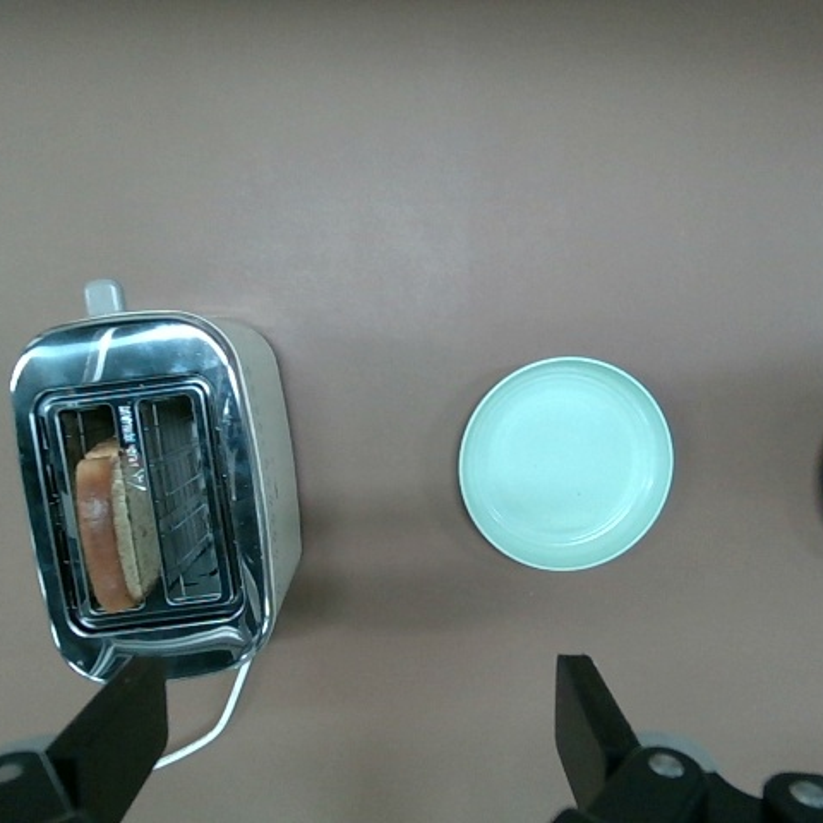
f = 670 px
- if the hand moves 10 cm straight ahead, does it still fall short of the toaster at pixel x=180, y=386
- Yep.
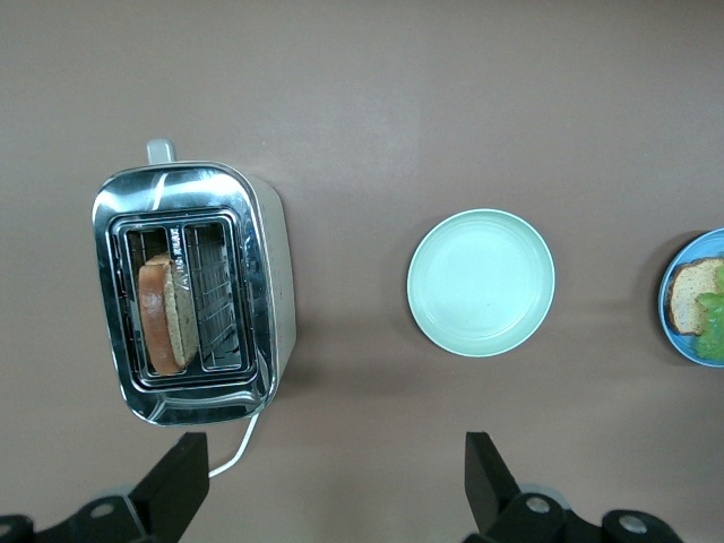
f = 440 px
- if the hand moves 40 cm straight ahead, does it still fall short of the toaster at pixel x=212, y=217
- Nope.
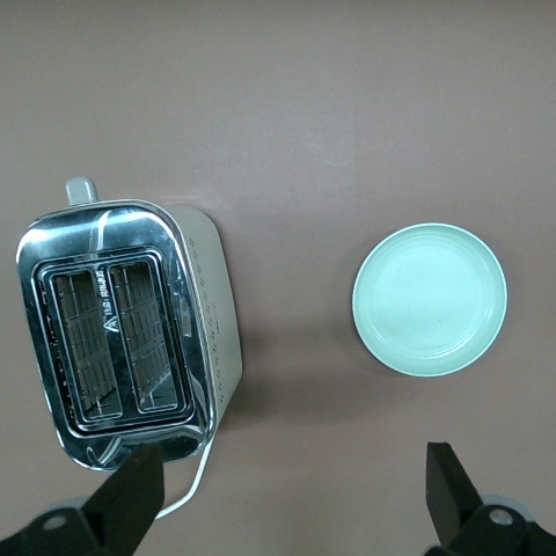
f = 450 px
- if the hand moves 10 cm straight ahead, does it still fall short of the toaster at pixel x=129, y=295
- Yep.
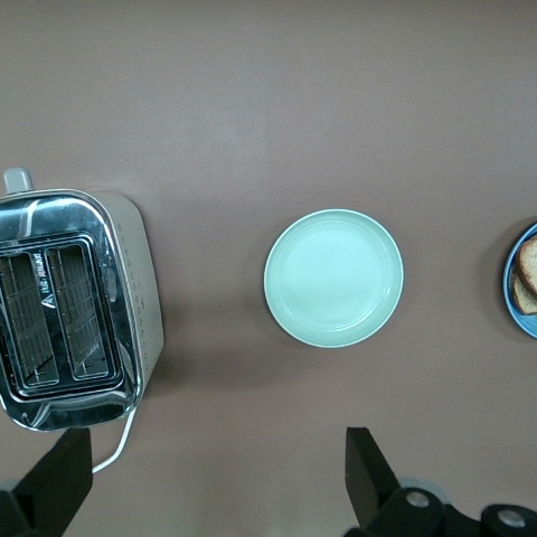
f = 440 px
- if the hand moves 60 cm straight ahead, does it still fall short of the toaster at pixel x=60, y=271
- Nope.
